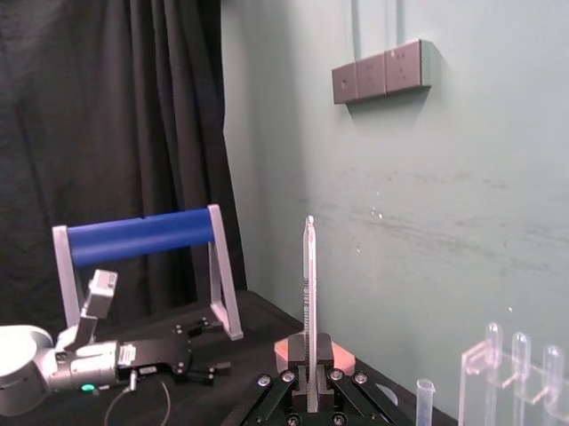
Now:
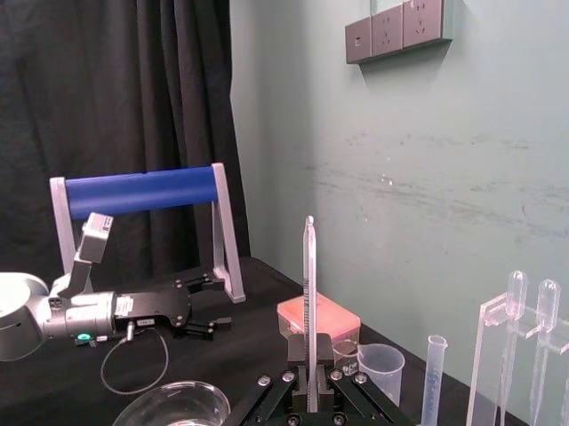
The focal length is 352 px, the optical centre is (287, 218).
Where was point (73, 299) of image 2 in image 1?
[78, 351]
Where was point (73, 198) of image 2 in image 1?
[75, 245]
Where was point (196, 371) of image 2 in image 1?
[197, 415]
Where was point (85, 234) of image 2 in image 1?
[92, 293]
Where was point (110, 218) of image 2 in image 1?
[115, 275]
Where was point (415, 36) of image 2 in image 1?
[397, 82]
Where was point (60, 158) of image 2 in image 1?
[57, 194]
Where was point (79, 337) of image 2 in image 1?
[83, 388]
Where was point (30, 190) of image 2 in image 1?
[28, 227]
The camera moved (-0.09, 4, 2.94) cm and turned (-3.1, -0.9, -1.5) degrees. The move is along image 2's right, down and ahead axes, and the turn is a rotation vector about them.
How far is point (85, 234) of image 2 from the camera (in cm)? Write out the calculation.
Match in image 1: (92, 293)
Lens distortion: small
Corrected for the turn = (92, 293) rotated by (3.1, 0.9, 1.5) degrees = (99, 268)
Shift in y = 268 - 234 = 34 px
Pixels from centre = 268 - 218 = 50 px
Depth = (focal length * move down - pixels from centre * move ahead) / shift = (352 * 4 - 50 * 2.94) / 34 = (1408 - 147) / 34 = 1261 / 34 = 37.1 cm
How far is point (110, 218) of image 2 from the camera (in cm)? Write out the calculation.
Match in image 1: (115, 275)
Lens distortion: small
Corrected for the turn = (115, 275) rotated by (3.1, 0.9, 1.5) degrees = (122, 251)
Shift in y = 251 - 218 = 33 px
Pixels from centre = 251 - 218 = 33 px
Depth = (focal length * move down - pixels from centre * move ahead) / shift = (352 * 4 - 33 * 2.94) / 33 = (1408 - 97.02) / 33 = 1310.98 / 33 = 39.7 cm
